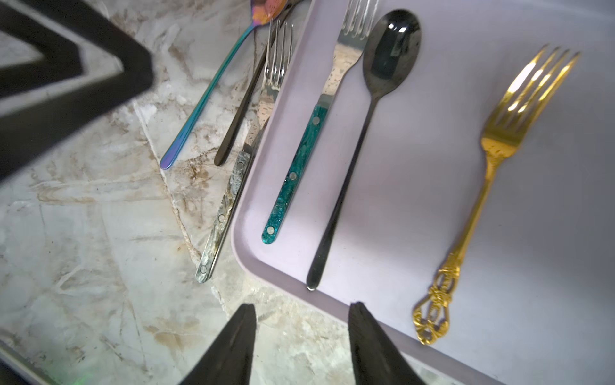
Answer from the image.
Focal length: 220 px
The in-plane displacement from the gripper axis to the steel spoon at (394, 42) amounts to 6 cm right and 11 cm up.
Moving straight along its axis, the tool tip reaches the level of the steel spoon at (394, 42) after 12 cm.
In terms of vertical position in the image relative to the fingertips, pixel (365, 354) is further down.
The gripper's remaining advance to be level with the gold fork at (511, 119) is 10 cm.
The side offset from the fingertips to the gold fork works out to 15 cm right.
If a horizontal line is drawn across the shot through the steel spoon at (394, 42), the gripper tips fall below it.
